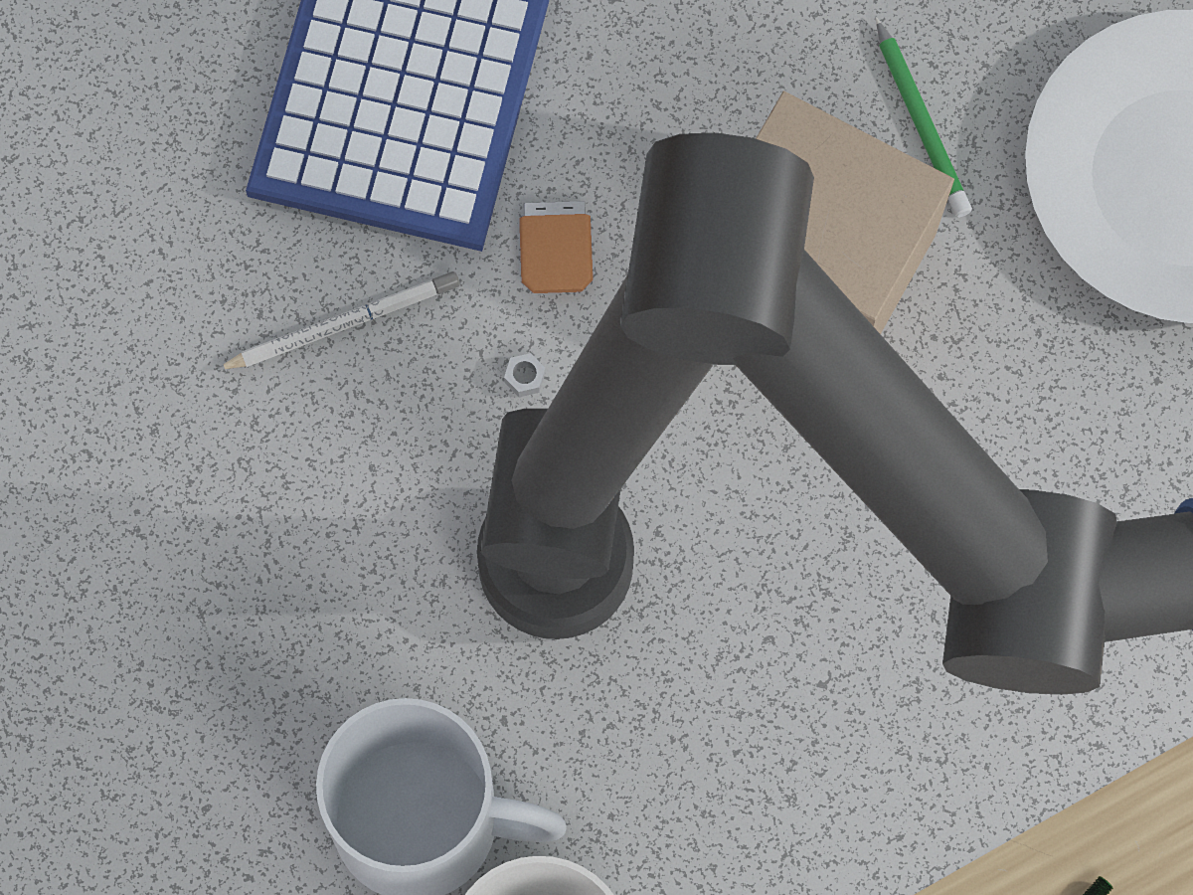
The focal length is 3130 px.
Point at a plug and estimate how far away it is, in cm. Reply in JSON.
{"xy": [556, 247], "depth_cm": 166.9}
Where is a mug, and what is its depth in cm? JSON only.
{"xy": [418, 800], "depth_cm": 159.1}
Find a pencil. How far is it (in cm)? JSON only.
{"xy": [344, 321], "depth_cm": 165.6}
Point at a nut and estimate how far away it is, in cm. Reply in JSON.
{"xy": [518, 364], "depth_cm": 165.1}
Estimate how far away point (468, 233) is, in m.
1.664
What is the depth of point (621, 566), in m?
1.594
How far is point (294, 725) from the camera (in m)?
1.605
